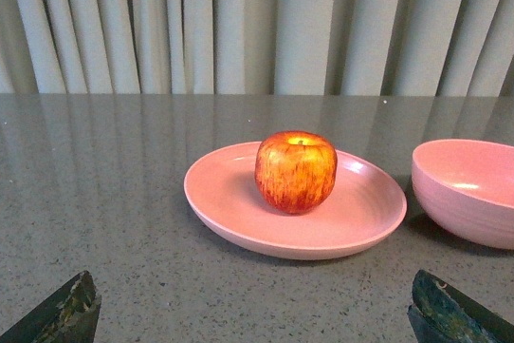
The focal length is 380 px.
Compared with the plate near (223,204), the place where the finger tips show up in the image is lower.
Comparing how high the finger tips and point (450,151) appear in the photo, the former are lower.
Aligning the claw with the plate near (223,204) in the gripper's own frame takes 0.1 centimetres right and 10.9 centimetres down.
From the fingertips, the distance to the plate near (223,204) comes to 24.2 centimetres.
